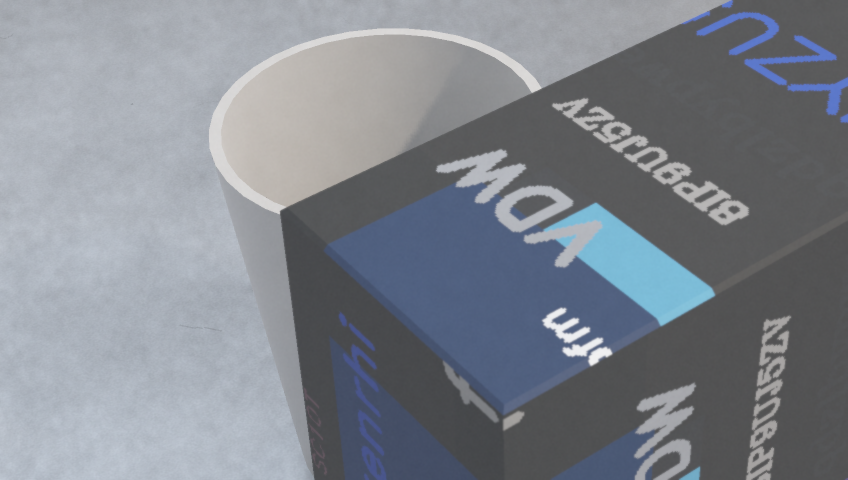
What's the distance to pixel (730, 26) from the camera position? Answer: 0.273 m
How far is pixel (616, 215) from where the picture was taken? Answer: 0.237 m
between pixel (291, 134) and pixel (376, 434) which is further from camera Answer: pixel (291, 134)
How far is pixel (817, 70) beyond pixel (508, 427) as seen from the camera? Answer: 0.052 m
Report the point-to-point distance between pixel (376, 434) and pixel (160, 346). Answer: 0.277 m
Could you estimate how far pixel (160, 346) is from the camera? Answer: 0.514 m
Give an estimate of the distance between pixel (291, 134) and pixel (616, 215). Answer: 0.218 m
